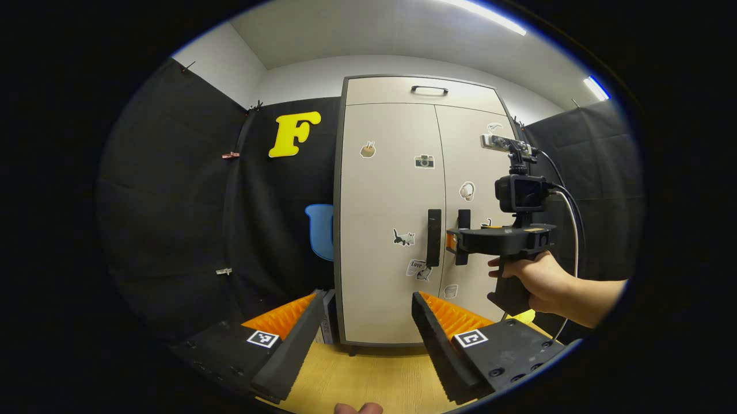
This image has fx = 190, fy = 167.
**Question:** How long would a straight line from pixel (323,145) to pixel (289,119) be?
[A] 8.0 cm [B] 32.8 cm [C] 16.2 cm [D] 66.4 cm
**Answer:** B

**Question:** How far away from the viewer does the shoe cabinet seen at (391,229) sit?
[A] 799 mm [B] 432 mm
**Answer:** B

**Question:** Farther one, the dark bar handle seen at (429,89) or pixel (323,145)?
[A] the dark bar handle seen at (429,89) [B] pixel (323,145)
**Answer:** B

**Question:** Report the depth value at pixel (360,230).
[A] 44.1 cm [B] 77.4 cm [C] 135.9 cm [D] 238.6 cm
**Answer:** A

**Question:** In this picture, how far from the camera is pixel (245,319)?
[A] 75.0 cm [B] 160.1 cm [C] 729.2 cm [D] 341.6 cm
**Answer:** A

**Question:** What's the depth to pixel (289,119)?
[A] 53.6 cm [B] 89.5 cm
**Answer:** B

